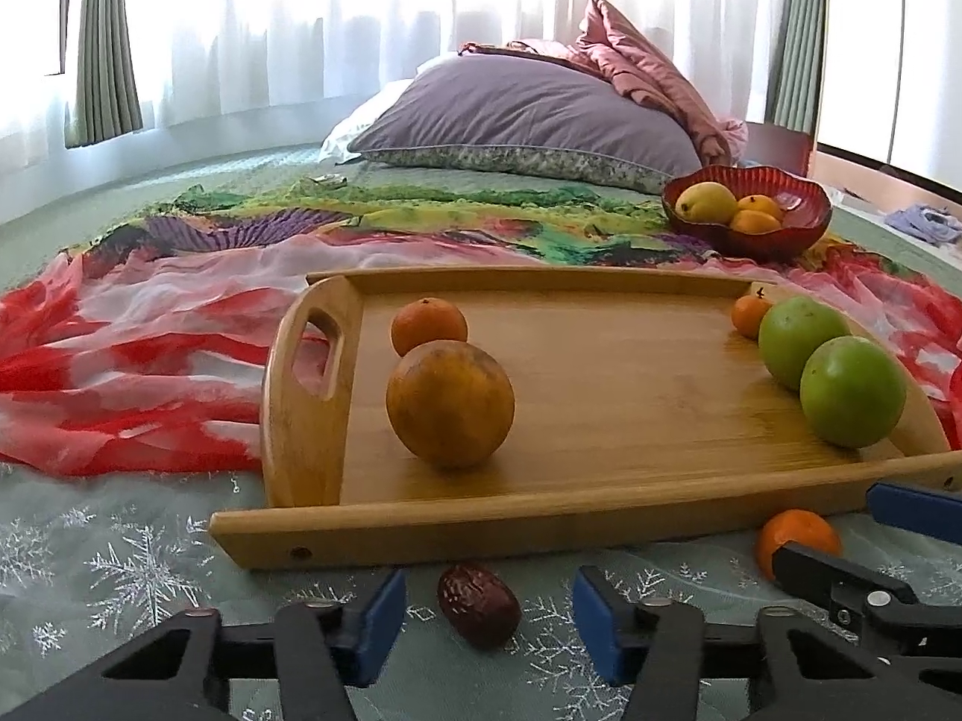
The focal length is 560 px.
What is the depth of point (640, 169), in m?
0.851
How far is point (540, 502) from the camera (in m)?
0.190
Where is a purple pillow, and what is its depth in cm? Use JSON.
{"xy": [526, 122], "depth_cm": 88.0}
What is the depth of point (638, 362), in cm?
31.4
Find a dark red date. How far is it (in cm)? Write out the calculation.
Location: (479, 605)
Opposite edges: (453, 629), (502, 581)
Size in the image = √((502 - 453)² + (629 - 581)²) = 69 px
Actual size ≈ 2.2 cm
Distance from the camera = focal length · actual size / size in the image = 560 · 2.2 / 69 = 17.9 cm
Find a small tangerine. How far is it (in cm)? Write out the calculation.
Location: (429, 325)
Opposite edges: (390, 332), (463, 315)
Size in the image = √((463 - 390)² + (332 - 315)²) = 75 px
Actual size ≈ 3.9 cm
Distance from the camera = focal length · actual size / size in the image = 560 · 3.9 / 75 = 29.1 cm
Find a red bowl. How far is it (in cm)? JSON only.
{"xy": [805, 219], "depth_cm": 56.3}
